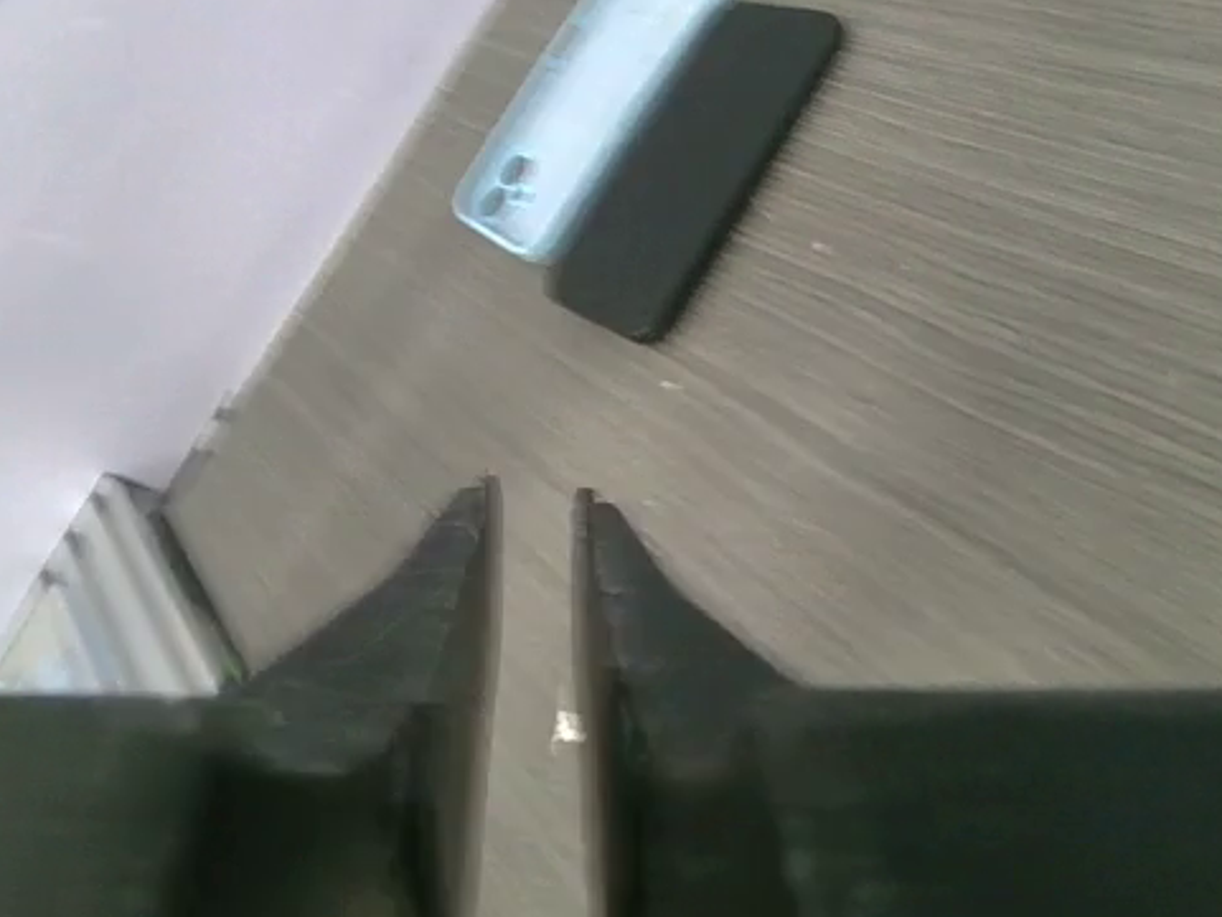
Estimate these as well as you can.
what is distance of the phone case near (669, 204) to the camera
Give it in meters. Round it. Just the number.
0.43
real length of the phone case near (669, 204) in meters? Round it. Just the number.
0.15
